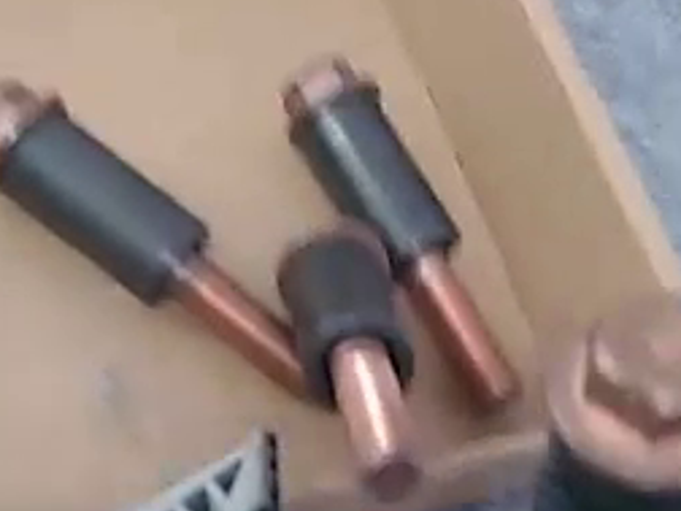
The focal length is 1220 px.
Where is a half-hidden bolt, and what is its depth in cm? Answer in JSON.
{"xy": [339, 125], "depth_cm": 22.4}
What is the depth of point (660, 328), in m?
0.112
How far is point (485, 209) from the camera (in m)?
0.246
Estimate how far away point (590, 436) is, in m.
0.111
